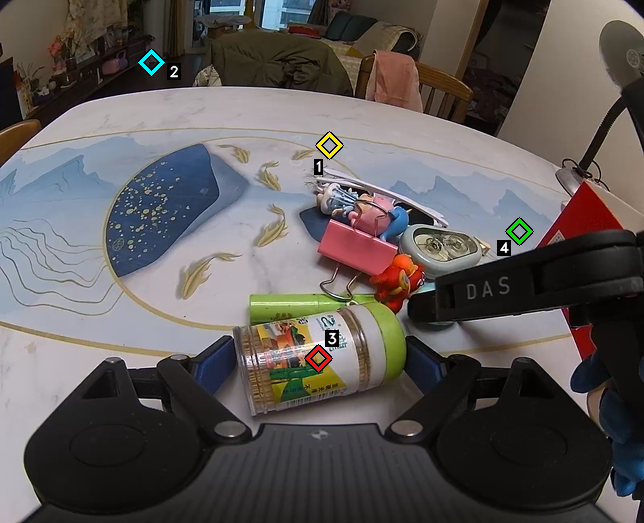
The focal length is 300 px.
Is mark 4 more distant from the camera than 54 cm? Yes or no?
No

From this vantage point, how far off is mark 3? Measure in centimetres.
12.2 cm

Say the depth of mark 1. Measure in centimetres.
34.3 cm

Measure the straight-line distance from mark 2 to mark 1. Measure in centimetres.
449.6 cm

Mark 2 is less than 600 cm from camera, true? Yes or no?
Yes

